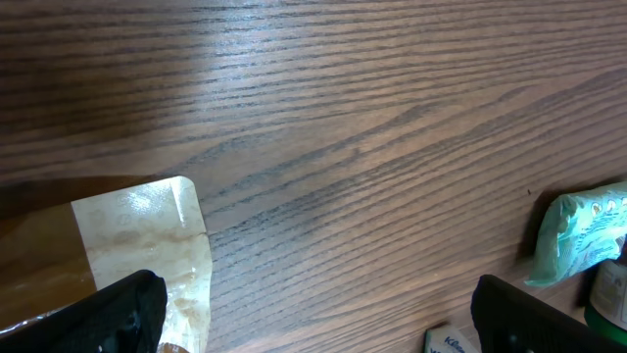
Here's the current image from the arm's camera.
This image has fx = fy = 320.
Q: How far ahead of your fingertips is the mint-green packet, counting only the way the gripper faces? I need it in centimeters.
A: 11.8 centimetres
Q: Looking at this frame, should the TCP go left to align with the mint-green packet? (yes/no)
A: No
